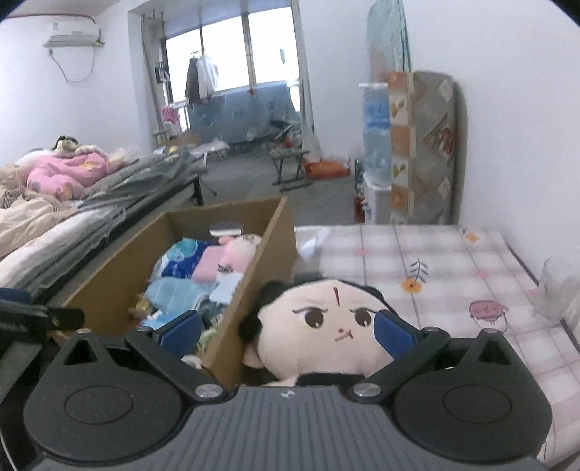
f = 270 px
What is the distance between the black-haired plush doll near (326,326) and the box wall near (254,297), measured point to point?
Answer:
about 100 millimetres
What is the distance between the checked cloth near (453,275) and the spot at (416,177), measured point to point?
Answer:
about 402 millimetres
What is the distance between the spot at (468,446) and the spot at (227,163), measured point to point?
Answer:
about 3686 millimetres
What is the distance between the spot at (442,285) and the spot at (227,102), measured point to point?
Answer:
about 4017 millimetres
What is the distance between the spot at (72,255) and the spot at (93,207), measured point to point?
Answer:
about 193 millimetres
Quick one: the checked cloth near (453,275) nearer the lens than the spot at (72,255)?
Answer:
yes
